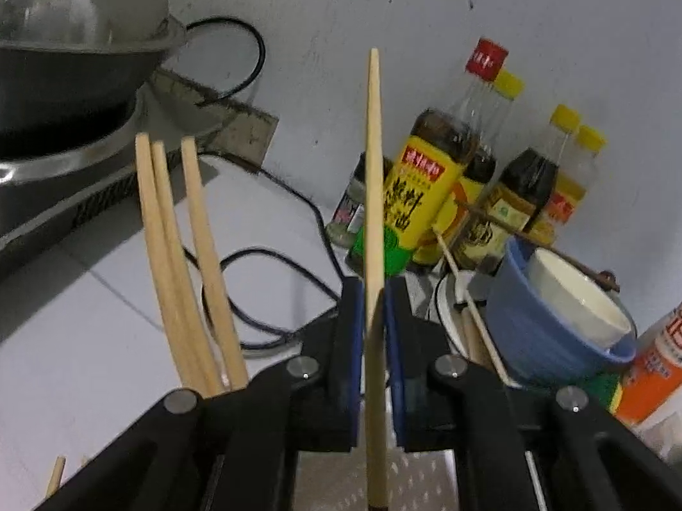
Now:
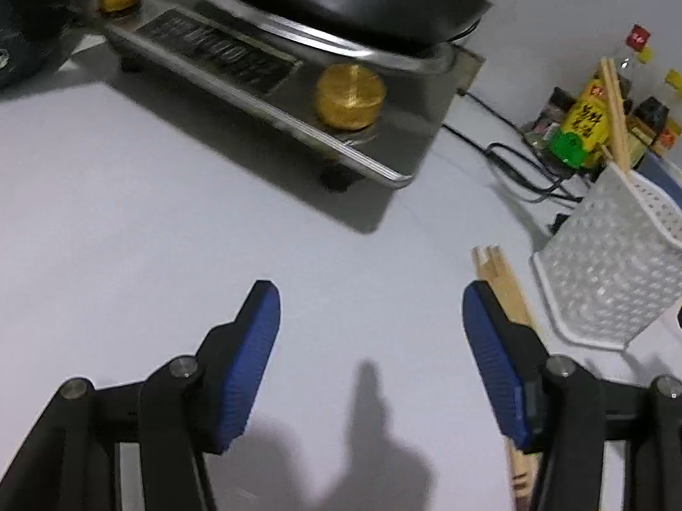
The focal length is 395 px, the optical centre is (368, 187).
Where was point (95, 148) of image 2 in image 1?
out of view
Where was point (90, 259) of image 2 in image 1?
out of view
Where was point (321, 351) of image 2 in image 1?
out of view
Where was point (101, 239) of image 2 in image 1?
out of view
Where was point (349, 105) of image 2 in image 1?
out of view
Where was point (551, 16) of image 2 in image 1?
[366, 48]
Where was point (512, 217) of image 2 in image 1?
hidden
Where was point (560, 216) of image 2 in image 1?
hidden
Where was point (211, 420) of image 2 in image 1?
on the gripper
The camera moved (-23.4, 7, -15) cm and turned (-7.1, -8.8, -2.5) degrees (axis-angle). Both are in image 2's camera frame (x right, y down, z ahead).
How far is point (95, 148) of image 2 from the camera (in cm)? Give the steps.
Match in image 1: out of view, so can't triangulate
Depth by eye ≈ 22.6 cm
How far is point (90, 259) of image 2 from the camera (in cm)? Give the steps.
Match in image 1: out of view, so can't triangulate
Depth by eye ≈ 16.6 cm
